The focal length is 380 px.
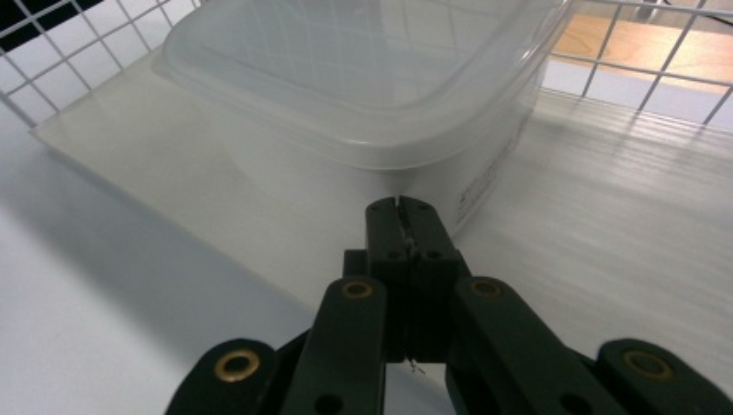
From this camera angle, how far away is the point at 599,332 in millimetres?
118

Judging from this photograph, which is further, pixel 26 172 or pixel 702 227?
pixel 26 172

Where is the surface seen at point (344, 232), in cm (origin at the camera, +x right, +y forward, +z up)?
(-0.9, 15.6, -1.1)

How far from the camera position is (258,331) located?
14.9 cm

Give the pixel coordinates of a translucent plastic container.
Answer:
(363, 78)

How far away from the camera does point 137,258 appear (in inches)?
7.03

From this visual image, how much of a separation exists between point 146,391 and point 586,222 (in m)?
0.179

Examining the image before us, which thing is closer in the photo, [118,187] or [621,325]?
[621,325]

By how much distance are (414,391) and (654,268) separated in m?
0.093

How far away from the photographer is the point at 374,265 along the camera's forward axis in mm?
76

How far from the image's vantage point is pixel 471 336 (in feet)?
0.203

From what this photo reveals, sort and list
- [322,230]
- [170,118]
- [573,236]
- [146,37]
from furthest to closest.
[146,37], [170,118], [322,230], [573,236]

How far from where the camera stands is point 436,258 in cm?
7.4

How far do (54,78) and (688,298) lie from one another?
40.4cm

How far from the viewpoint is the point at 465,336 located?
6.4cm

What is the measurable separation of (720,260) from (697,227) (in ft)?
0.044

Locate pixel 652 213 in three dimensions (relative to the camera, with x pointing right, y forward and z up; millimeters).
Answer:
(109, 141, -2)

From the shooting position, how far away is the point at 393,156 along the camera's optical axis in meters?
0.085
